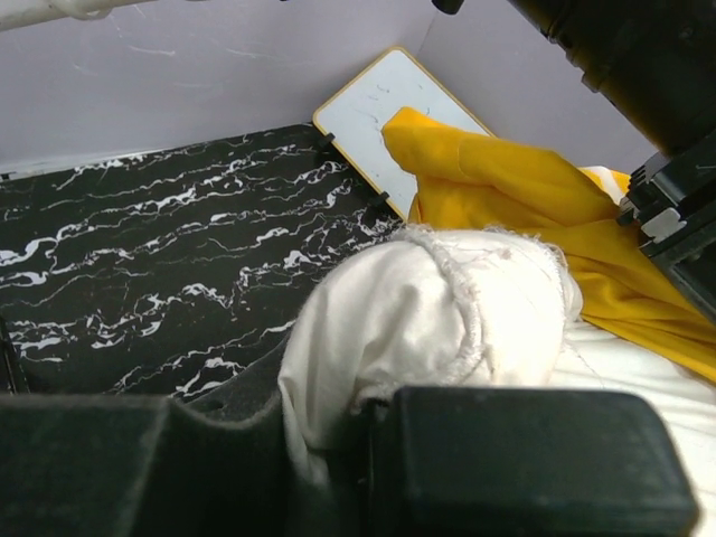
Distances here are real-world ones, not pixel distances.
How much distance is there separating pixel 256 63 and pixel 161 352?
457mm

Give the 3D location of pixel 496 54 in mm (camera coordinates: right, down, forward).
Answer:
(221, -352, 705)

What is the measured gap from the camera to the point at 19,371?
0.48 m

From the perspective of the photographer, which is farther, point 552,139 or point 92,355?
point 552,139

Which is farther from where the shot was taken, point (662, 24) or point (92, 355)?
point (92, 355)

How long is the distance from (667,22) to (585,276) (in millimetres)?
82

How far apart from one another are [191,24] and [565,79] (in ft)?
1.73

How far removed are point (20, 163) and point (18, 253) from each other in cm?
15.5

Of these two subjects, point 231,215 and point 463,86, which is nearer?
point 231,215

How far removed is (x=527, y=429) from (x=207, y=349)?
55.9 centimetres

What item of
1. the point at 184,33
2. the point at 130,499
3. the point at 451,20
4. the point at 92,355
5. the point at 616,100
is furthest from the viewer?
the point at 451,20

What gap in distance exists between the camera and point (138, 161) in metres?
0.66

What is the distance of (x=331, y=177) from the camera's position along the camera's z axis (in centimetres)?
76.7

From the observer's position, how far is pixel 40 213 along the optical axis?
1.890ft

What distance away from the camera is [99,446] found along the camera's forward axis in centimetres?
3.6

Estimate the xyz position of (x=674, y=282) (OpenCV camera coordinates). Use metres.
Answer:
(0.103, 0.003, 0.142)

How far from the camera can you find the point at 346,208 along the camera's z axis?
0.74m

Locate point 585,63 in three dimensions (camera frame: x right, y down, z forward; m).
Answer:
(0.078, -0.072, 0.149)

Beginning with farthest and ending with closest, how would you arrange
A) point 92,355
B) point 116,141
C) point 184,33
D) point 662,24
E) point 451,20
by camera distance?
point 451,20
point 116,141
point 184,33
point 92,355
point 662,24

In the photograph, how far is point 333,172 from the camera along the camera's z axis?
2.540ft

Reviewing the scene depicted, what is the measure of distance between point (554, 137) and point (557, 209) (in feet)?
1.91

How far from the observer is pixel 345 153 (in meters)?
0.77

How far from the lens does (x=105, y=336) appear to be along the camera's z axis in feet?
1.71
